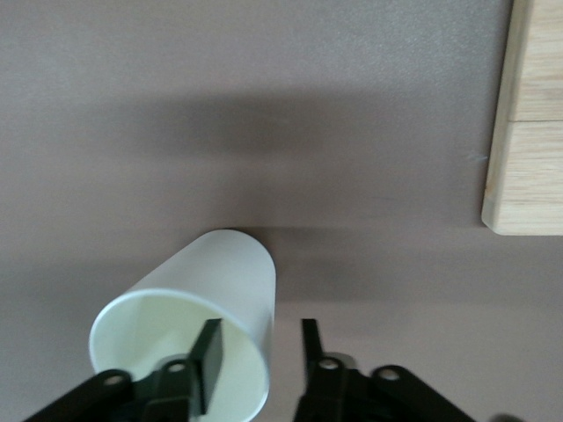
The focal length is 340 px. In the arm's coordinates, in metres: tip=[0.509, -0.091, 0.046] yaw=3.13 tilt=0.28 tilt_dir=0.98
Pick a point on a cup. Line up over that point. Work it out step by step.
Cup: at (222, 276)
Going straight down, the gripper lands at: (261, 336)
Gap right in the image: about -0.014 m
Gap up in the image: about 0.036 m
Image right, in the arm's axes = (cos(yaw), sin(yaw)) = (cos(3.13), sin(3.13)) = (-1.000, 0.012)
Image up, in the arm's axes = (-sin(yaw), cos(yaw)) = (-0.012, -1.000)
Move = gap right * image right + gap up * image up = -0.014 * (-1.000, 0.012) + 0.036 * (-0.012, -1.000) = (0.014, -0.036) m
New position = tip + move = (0.509, -0.091) + (0.014, -0.036) = (0.523, -0.127) m
Distance to move = sqrt(0.014^2 + (-0.036)^2) = 0.039 m
Lined up before the move (within 0.02 m)? 0.039 >= 0.02, so no
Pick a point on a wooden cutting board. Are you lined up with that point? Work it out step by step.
Wooden cutting board: at (522, 204)
Going straight down, the gripper lands at: (261, 336)
Gap right in the image: about 0.124 m
Gap up in the image: about 0.058 m
Image right, in the arm's axes = (cos(yaw), sin(yaw)) = (cos(3.13), sin(3.13)) = (-1.000, 0.012)
Image up, in the arm's axes = (-sin(yaw), cos(yaw)) = (-0.012, -1.000)
Move = gap right * image right + gap up * image up = 0.124 * (-1.000, 0.012) + 0.058 * (-0.012, -1.000) = (-0.125, -0.057) m
New position = tip + move = (0.509, -0.091) + (-0.125, -0.057) = (0.384, -0.148) m
Distance to move = sqrt((-0.125)^2 + (-0.057)^2) = 0.137 m
Lined up (within 0.02 m)? 0.137 >= 0.02, so no
